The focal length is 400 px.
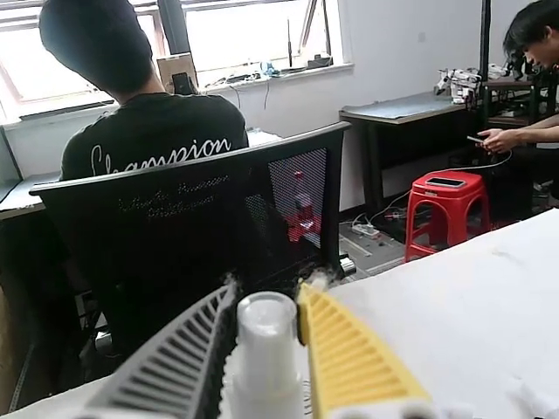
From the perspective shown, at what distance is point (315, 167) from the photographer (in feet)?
2.21

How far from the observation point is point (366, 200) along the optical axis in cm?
227.6

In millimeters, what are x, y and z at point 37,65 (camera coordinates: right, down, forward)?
(-1079, -645, 1824)

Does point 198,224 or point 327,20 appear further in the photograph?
point 327,20

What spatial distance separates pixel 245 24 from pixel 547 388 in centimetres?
203.8

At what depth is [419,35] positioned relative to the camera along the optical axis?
2.25 metres

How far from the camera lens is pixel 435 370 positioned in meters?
0.36

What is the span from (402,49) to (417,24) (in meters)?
0.15

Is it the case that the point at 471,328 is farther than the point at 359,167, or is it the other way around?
the point at 359,167

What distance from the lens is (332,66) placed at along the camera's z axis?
7.070ft

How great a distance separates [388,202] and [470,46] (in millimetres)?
1072

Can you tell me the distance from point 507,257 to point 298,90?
181.0 cm

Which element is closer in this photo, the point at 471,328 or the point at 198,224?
the point at 471,328

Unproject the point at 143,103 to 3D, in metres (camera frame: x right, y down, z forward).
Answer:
(-0.238, -0.191, 0.735)

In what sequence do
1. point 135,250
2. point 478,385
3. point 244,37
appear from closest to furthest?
point 478,385, point 135,250, point 244,37

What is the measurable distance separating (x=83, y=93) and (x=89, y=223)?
157.5cm

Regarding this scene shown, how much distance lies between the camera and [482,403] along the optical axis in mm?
328

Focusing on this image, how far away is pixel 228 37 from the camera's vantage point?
201.7 cm

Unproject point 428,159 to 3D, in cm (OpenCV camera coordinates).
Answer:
(85.9, -26.0, 219.2)

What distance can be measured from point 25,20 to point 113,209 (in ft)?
5.39

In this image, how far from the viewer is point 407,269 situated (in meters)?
0.48

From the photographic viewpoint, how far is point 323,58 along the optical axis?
85.05 inches

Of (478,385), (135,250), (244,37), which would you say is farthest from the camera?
(244,37)
